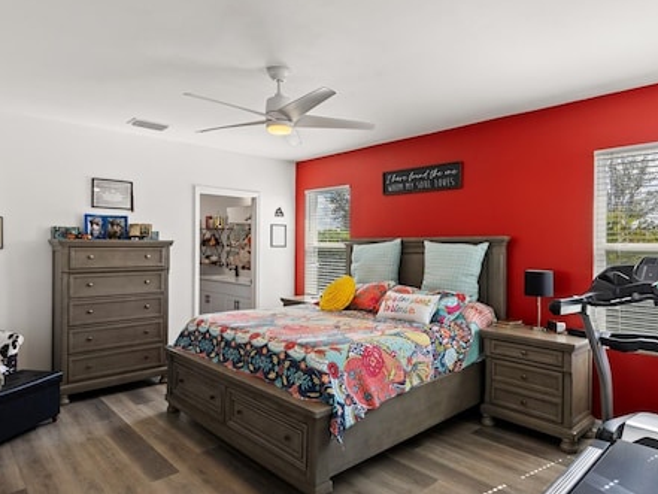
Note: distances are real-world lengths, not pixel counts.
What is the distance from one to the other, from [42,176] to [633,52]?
5.01 m

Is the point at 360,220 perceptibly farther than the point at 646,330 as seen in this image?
Yes

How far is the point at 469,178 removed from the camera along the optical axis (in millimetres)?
4371

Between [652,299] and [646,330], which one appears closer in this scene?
[652,299]

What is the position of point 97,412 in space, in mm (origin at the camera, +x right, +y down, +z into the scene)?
(-1961, 1417, 3981)

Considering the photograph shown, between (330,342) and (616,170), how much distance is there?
8.39 ft

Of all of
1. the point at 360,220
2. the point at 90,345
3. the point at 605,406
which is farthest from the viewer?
the point at 360,220

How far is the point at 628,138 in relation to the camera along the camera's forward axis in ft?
10.7

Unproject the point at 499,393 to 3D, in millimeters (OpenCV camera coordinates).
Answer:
(1359, 1162, 3487)

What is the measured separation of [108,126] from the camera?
4737mm

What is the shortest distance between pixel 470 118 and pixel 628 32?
1.79m

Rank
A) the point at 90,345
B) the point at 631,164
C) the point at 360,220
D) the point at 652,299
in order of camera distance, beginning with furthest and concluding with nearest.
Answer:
1. the point at 360,220
2. the point at 90,345
3. the point at 631,164
4. the point at 652,299

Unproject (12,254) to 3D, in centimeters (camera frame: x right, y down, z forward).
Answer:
(-292, 7, 440)

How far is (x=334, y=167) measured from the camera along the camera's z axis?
5.91 meters

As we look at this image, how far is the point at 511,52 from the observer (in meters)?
2.74

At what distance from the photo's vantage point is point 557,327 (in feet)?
11.1

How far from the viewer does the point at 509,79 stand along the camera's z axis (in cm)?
318

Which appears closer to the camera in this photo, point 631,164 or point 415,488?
point 415,488

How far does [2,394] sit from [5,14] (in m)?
2.47

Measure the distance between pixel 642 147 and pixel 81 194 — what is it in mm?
5062

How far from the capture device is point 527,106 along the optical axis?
12.3 ft

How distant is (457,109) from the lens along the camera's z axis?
392cm

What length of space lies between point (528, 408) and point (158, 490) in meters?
2.58
